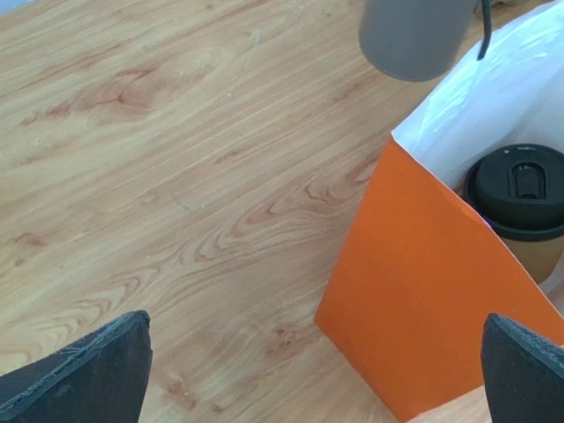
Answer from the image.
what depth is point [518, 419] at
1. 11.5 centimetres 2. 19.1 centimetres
1
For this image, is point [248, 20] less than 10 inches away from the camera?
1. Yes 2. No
2
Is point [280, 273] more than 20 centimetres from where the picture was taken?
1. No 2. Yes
2
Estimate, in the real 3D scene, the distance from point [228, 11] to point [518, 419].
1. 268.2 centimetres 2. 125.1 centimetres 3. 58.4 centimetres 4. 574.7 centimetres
3
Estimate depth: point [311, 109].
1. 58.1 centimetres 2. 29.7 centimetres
1
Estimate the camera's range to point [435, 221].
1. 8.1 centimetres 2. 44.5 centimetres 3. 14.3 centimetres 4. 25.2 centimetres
4
